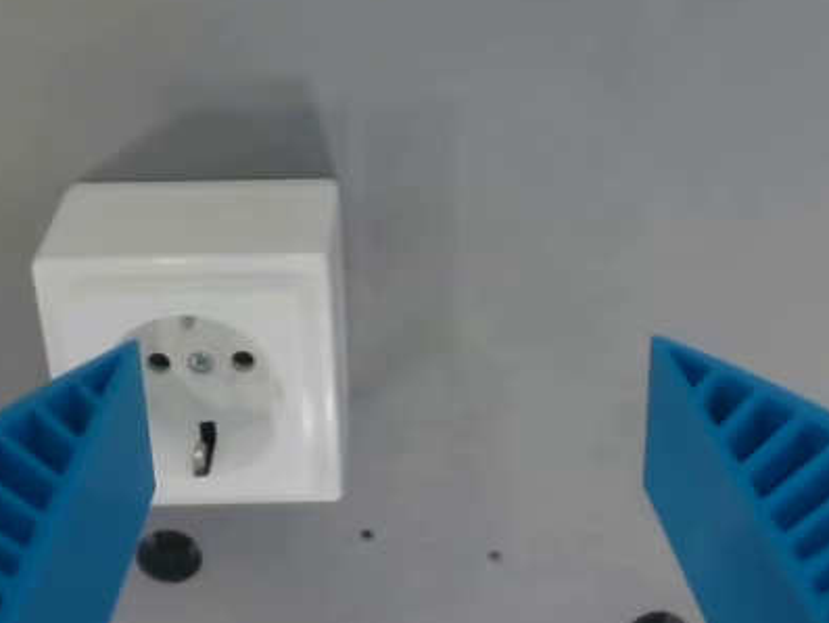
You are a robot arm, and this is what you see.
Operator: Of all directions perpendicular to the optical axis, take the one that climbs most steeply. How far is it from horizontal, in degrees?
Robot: 25
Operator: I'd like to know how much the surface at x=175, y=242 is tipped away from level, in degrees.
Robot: 88
